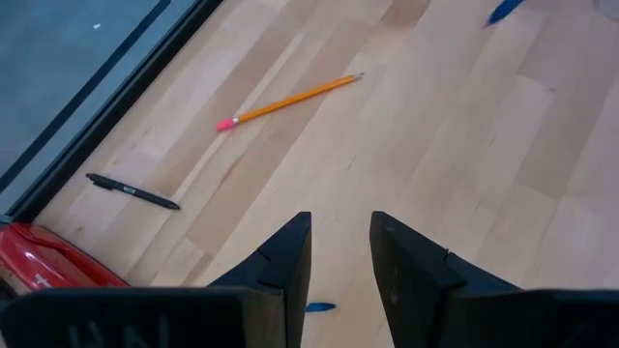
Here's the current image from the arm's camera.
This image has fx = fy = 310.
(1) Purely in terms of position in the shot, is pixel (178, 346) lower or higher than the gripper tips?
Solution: lower
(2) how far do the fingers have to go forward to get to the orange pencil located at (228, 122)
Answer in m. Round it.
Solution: 0.31
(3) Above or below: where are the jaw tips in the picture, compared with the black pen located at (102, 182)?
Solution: below
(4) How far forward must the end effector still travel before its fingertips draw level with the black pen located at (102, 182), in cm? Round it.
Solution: 28
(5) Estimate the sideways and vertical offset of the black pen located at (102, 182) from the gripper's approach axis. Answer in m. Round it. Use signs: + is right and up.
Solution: [-0.28, -0.09]
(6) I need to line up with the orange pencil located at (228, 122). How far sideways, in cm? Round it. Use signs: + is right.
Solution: -12
